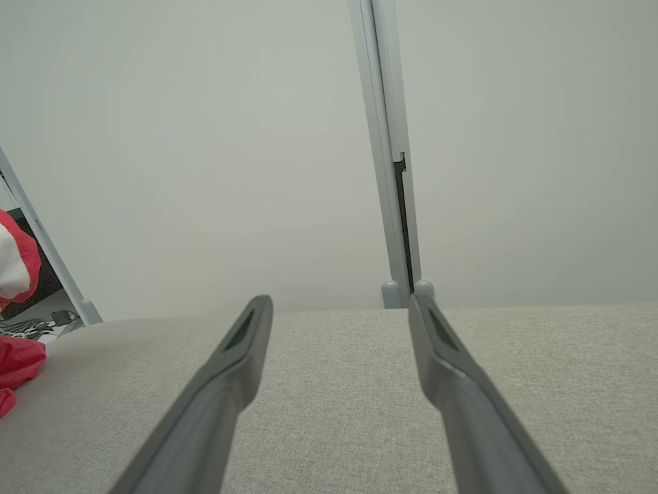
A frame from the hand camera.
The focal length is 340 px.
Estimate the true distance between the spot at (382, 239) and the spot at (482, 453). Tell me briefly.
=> From the spot at (382, 239) to the spot at (482, 453) it is 649 millimeters.
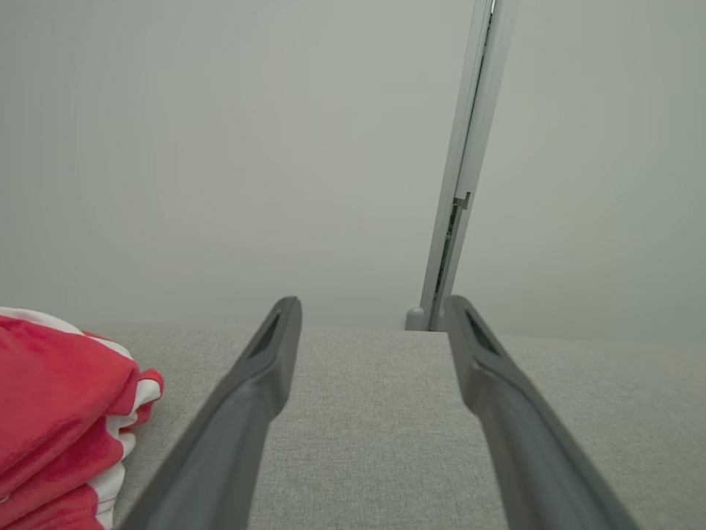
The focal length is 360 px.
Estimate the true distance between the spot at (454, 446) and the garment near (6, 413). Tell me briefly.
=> From the spot at (454, 446) to the garment near (6, 413) it is 270 millimeters.
